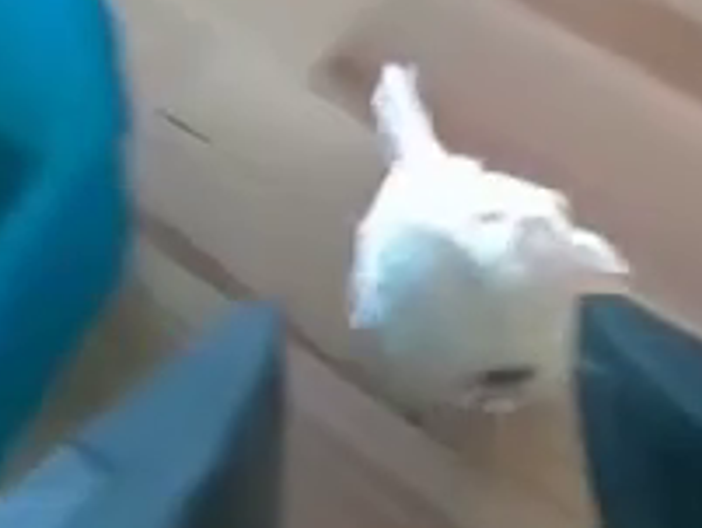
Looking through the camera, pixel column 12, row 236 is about 157 mm away.
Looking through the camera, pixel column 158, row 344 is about 220 mm away.
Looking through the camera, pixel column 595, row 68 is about 239 mm away.
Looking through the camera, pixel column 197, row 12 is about 244 mm away.
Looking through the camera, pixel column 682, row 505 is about 83 mm away.
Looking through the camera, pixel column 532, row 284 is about 161 mm away.
